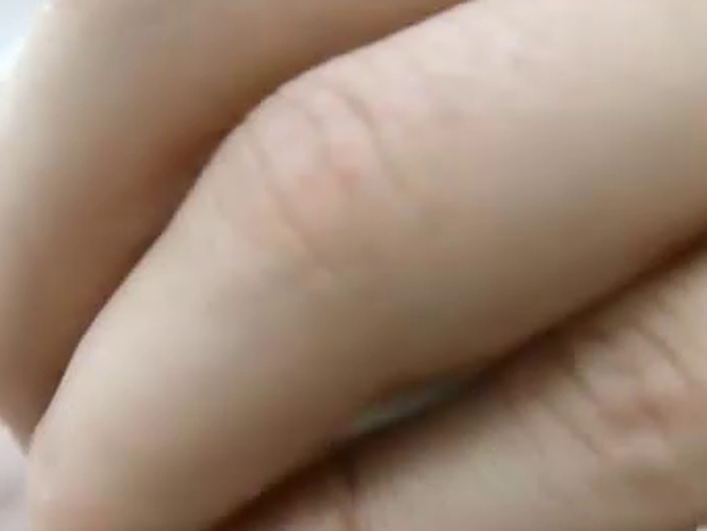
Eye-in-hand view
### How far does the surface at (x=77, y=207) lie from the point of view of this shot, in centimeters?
around 6.4 centimeters

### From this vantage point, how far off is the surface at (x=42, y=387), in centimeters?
around 7.3 centimeters

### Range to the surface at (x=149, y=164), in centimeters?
around 6.4 centimeters

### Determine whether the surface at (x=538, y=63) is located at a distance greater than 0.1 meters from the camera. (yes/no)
no

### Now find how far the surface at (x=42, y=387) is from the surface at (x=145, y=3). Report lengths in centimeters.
around 4.0 centimeters

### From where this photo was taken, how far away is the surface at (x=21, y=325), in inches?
around 2.7 inches

